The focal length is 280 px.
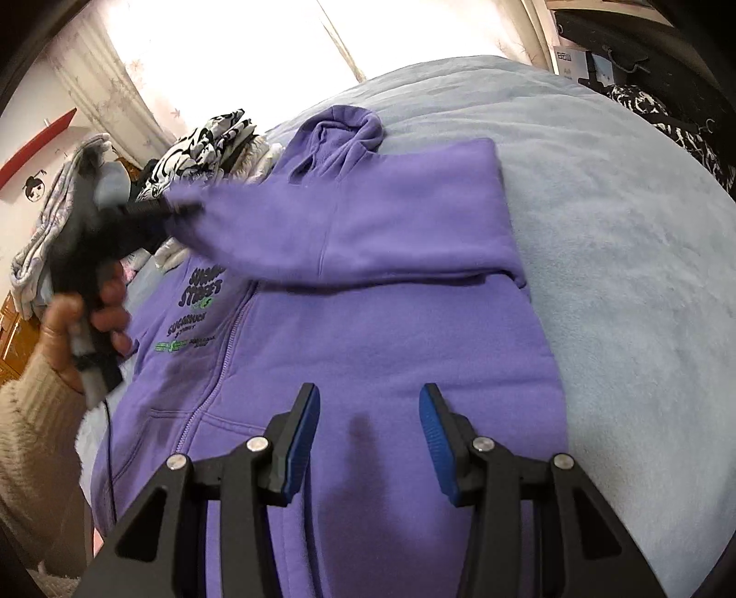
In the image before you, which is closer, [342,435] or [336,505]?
[336,505]

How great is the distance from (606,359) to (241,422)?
237mm

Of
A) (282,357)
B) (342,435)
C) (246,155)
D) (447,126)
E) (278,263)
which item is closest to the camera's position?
(342,435)

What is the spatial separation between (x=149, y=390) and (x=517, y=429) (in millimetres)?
378

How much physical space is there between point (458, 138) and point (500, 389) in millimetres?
342

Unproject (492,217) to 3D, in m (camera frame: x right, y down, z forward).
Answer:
(0.092, -0.075, 0.188)

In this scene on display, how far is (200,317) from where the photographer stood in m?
0.31

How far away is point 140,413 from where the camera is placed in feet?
0.81

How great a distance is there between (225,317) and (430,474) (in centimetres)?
25.7

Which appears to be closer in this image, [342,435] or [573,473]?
[573,473]

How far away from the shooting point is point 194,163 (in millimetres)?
359

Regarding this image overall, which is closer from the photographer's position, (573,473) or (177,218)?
(573,473)

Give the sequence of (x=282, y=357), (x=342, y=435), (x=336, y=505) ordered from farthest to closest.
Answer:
(x=282, y=357) → (x=342, y=435) → (x=336, y=505)

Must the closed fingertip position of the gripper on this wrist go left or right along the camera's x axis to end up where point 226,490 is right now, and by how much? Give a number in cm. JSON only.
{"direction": "left", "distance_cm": 3.8}

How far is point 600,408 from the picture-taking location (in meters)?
0.10

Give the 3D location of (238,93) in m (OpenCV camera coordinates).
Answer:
(-0.621, -1.068, 0.918)

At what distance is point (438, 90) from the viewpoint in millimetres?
474

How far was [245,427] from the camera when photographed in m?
0.17

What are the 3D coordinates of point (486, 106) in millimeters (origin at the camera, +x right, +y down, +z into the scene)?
(201, -362, 354)

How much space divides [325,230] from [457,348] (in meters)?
0.17

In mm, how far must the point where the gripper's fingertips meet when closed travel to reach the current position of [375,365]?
39

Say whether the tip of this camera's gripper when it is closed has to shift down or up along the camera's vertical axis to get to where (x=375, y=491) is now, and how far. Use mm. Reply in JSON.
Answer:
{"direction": "down", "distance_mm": 47}

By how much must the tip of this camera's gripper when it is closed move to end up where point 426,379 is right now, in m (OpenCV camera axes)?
(0.029, -0.003, 0.017)

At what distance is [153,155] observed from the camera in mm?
1087

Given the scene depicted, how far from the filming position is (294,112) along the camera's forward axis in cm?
105.0

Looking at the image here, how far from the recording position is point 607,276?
0.14m

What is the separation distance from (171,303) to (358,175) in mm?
344
